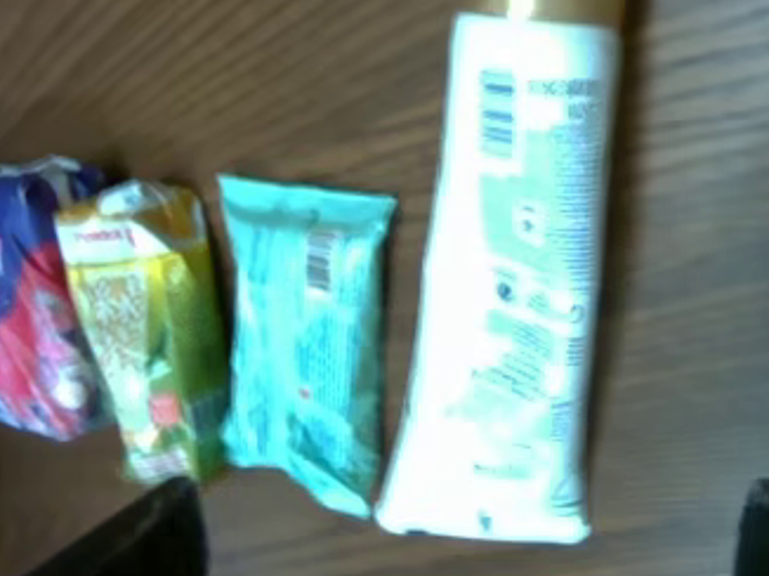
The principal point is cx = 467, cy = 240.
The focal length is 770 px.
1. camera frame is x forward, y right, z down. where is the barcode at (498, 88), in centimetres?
(21.2, 0.9, -4.2)
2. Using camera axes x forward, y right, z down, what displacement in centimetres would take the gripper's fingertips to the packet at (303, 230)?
(20.3, -6.3, -3.8)
